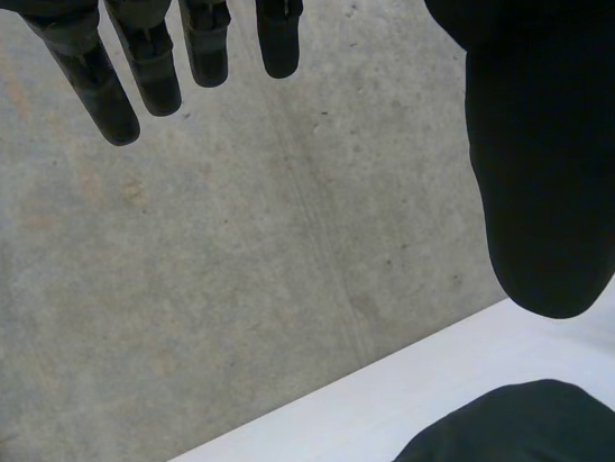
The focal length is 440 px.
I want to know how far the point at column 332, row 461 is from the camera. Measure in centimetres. About 54 centimetres.
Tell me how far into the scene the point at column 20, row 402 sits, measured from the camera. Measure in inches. About 24 inches.
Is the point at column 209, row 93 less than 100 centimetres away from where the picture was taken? Yep.
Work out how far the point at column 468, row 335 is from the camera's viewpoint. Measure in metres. About 0.74 metres.
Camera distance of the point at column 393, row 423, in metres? About 0.58 metres.
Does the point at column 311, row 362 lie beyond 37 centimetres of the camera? Yep.
